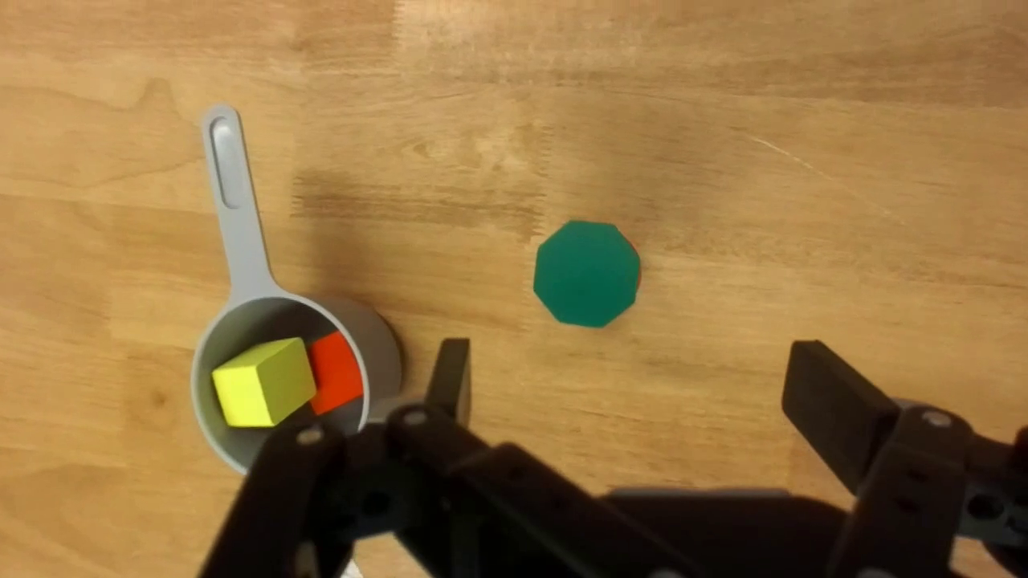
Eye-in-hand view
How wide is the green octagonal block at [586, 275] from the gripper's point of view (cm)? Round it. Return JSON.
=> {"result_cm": 4}
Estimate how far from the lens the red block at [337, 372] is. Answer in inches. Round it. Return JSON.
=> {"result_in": 11}
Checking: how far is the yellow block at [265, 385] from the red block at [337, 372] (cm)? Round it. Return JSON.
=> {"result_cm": 3}
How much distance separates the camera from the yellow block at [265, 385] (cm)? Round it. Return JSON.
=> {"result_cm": 26}
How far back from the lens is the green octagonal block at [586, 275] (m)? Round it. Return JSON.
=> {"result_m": 0.21}
